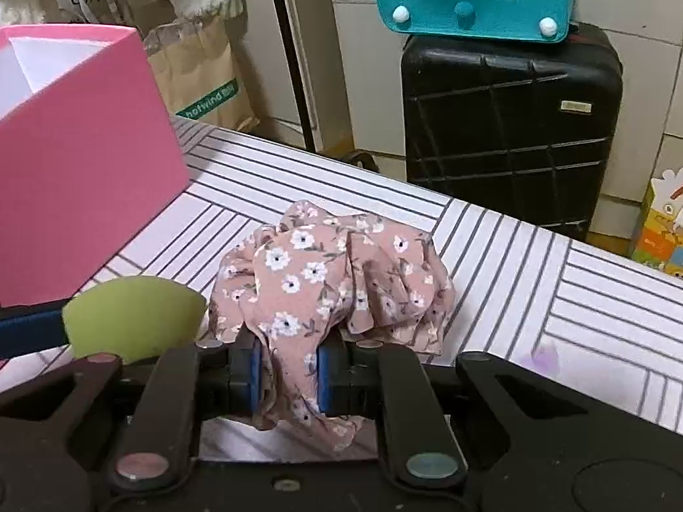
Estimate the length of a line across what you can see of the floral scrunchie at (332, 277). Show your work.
Actual size ≈ 5.9 cm
Edges: (294, 422), (361, 213)
Size in the image = √((361 − 294)² + (422 − 213)²) = 219 px
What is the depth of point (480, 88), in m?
0.664
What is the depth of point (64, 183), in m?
0.234
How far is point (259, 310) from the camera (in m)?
0.118
